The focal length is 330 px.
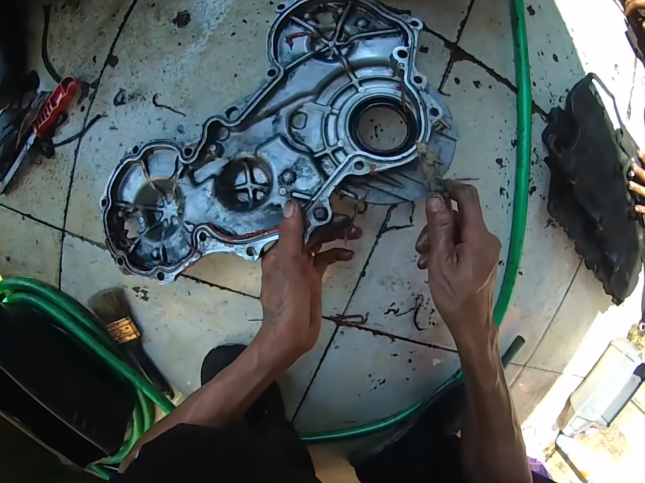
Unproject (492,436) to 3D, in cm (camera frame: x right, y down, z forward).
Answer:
(17.7, 19.9, 26.5)

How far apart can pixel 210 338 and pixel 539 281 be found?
20.65 inches

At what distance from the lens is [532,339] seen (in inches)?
19.95

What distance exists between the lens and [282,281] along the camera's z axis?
0.890 ft

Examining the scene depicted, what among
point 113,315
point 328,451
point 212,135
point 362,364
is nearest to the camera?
point 212,135

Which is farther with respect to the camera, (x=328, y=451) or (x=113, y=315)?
(x=328, y=451)

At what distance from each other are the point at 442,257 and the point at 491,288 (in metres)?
0.058

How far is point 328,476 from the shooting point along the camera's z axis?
0.512m

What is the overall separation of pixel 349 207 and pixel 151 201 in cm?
23.0

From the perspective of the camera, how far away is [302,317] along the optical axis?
0.286 metres

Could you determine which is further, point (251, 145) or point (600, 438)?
point (600, 438)

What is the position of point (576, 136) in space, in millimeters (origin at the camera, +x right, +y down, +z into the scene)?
(378, -167, 371)

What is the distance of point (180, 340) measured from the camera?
0.404 metres

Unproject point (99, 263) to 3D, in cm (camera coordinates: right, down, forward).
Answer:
(-29.0, 2.3, 35.8)

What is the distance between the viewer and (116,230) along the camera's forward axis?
1.065 ft

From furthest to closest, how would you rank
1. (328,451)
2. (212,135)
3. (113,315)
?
(328,451)
(113,315)
(212,135)

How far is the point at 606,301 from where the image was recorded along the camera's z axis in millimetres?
518

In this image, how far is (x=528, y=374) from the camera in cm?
53.6

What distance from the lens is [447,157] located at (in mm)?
310

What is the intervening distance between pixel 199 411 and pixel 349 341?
232 mm

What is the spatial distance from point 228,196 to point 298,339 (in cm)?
16.4

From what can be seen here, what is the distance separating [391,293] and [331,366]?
0.451 feet
